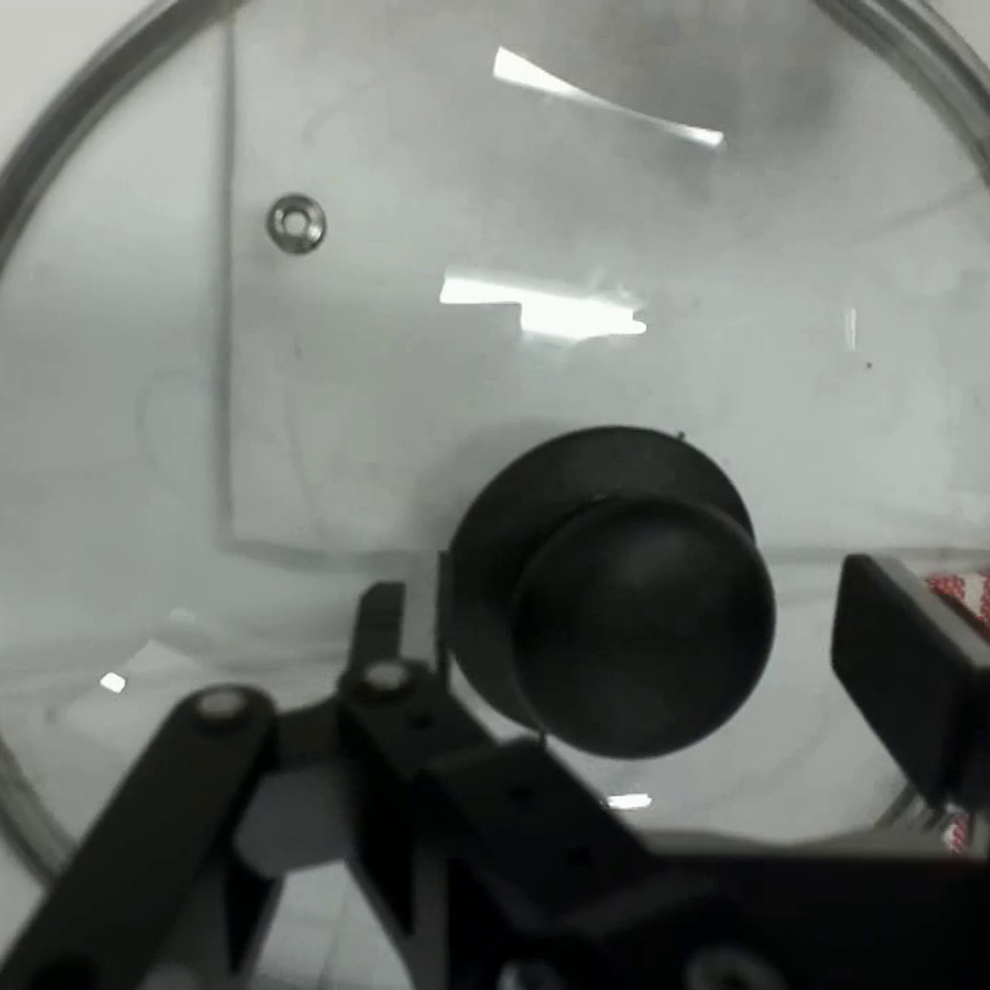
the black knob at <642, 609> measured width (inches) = 1.7
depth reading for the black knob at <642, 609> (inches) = 6.7
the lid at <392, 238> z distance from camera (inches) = 8.0
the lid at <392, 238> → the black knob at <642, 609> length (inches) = 3.6
